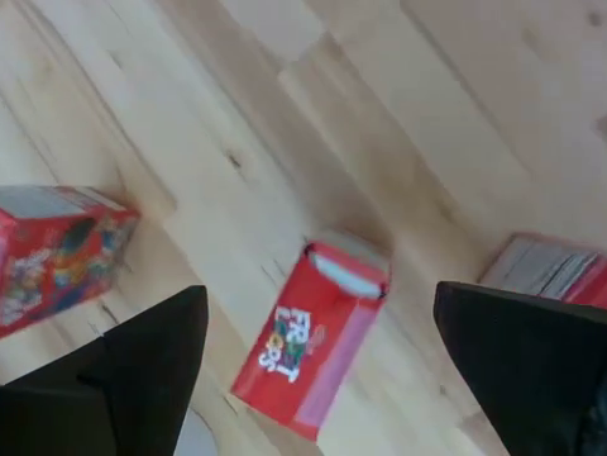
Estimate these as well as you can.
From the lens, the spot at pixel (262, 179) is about 32.0 cm away.
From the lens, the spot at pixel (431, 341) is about 29.6 cm away.
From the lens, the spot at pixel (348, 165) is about 30.4 cm away.
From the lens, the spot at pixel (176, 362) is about 8.6 cm away.
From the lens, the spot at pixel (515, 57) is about 27.6 cm away.
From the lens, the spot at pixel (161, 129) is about 33.8 cm away.
